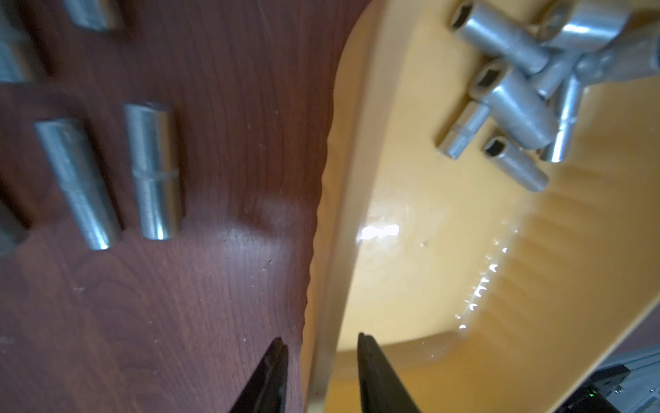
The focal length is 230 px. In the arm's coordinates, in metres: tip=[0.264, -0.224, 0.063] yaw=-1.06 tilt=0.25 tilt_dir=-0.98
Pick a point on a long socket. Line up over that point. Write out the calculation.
Long socket: pixel (65, 142)
Spot straight below the gripper: (307, 270)
Error right in the picture ≈ -0.082 m
Error up in the picture ≈ 0.072 m
Picture right, in the arm's axes = (cos(yaw), sin(yaw)) = (cos(-1.06), sin(-1.06)) = (0.489, -0.872)
Picture up, in the arm's axes = (-sin(yaw), cos(yaw)) = (0.872, 0.489)
Move = error right · picture right + error up · picture up = -0.082 · (0.489, -0.872) + 0.072 · (0.872, 0.489) = (0.023, 0.107) m
Target = tip + move = (0.264, -0.224) + (0.023, 0.107) = (0.287, -0.117) m
Length of the move = √(0.023² + 0.107²) = 0.109 m
Lined up before the move (within 0.02 m)? 0.109 ≥ 0.02, so no
